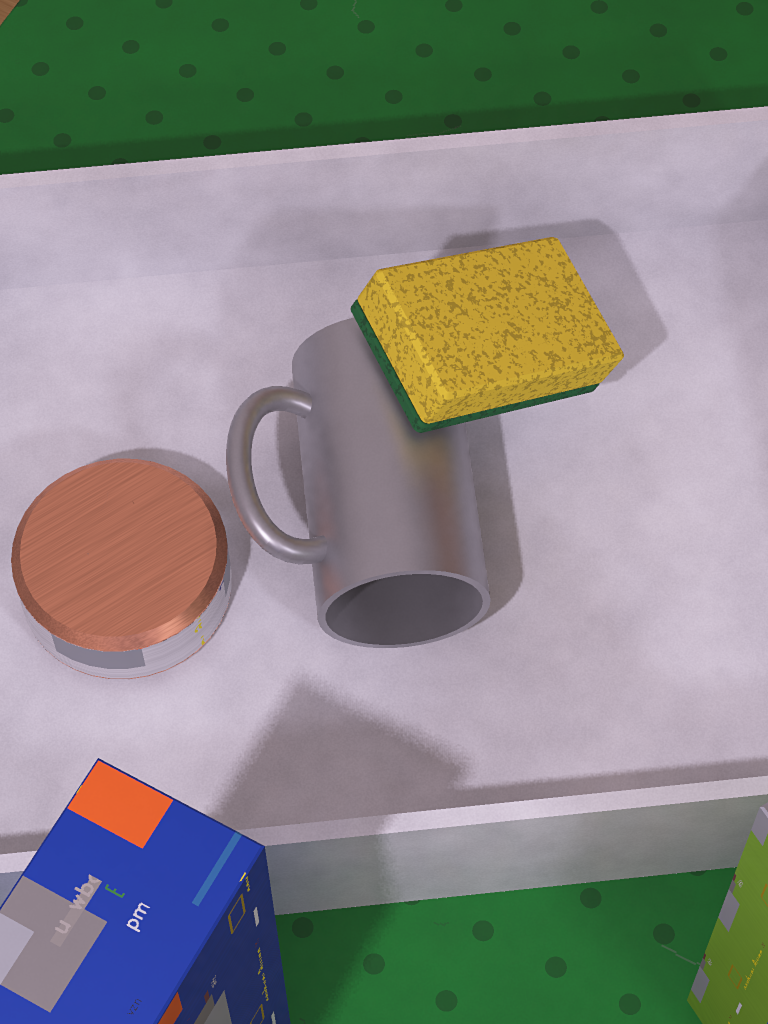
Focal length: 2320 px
How far from the camera would you say the point at <185, 63> is?
Answer:
107.1 cm
Depth of the can at <122, 568> from the viewer?
Answer:
90.5 cm
Tell me how far into the scene the mug at <369, 500> sits, measured from the camera.
Answer:
88.3 cm
